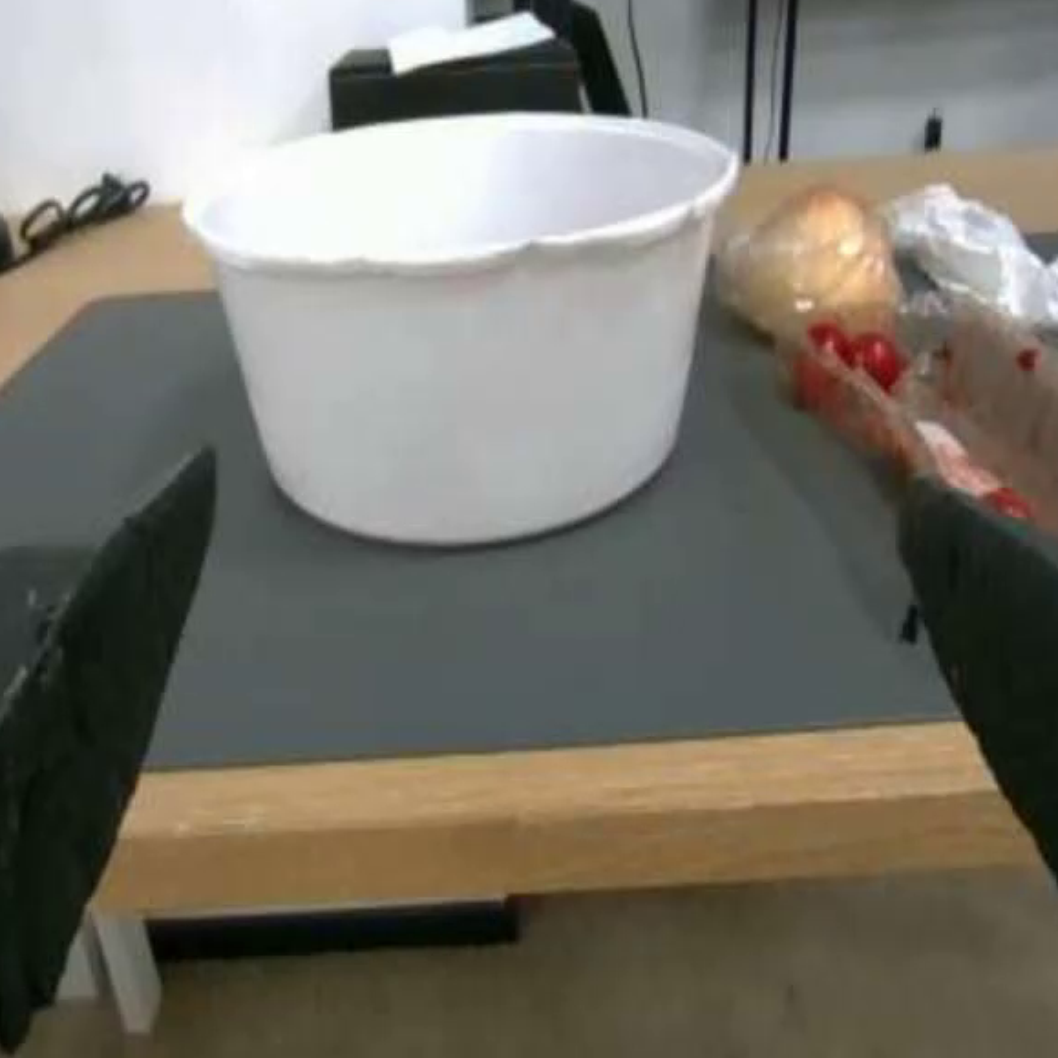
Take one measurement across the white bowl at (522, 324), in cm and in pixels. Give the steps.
Actual span ≈ 18.2 cm
Endpoints: (239, 350), (697, 309)
Apparent span = √((697 − 239)² + (350 − 309)²) = 460 px
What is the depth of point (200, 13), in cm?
82.9
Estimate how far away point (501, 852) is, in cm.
26.0
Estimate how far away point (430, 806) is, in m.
0.262
